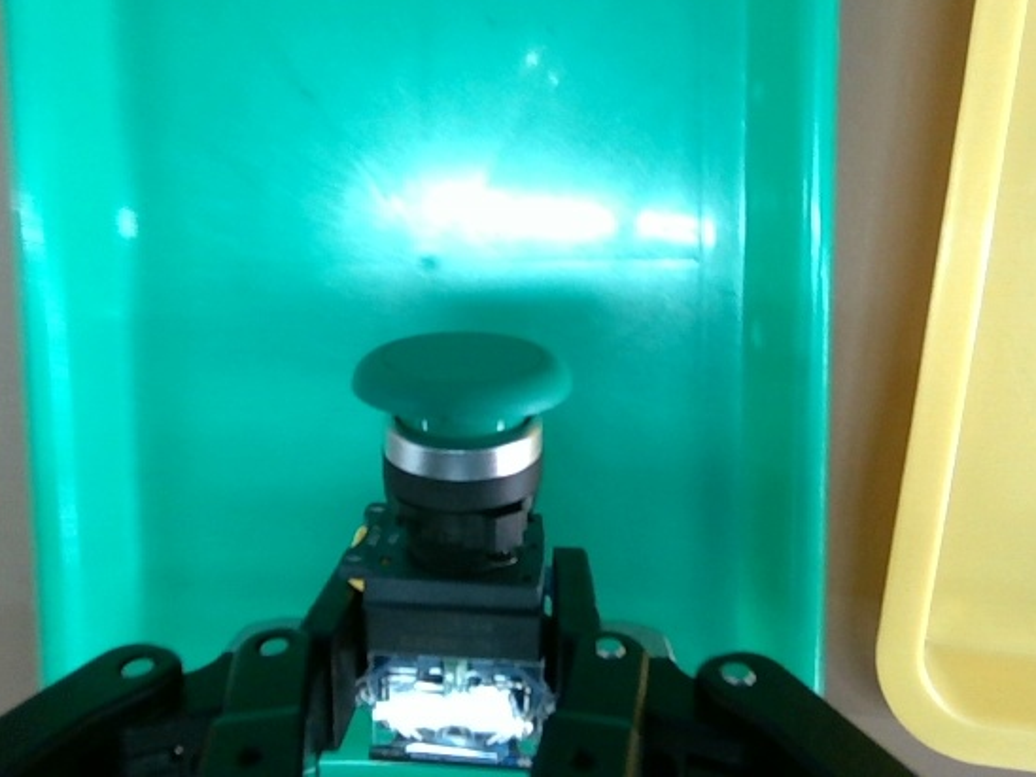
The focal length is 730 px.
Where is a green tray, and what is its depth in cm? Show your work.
Pixel: (193, 248)
Edge pixels: (21, 277), (828, 277)
Apparent size = 828 - 21 = 807 px
True size ≈ 25.2 cm
Distance = focal length · true size / apparent size = 730 · 25.2 / 807 = 22.8 cm
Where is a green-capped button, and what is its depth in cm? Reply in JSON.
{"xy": [460, 382], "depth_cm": 14.4}
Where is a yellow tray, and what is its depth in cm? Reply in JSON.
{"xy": [1004, 439], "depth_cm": 24.5}
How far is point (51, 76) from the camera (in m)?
0.230
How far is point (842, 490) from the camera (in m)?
0.247
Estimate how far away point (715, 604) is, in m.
0.251
